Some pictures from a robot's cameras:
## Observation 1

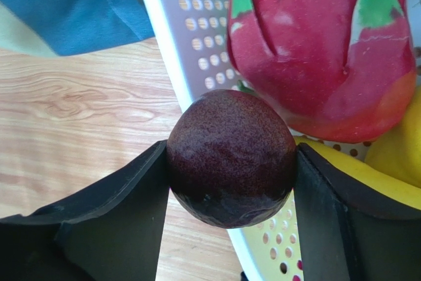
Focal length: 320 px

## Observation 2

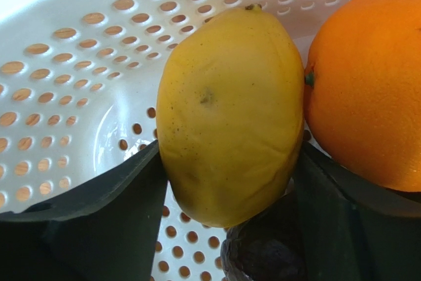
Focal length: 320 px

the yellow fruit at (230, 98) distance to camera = 10.5 cm
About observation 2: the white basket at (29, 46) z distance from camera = 10.3 cm
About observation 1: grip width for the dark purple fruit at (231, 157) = 5.2 cm
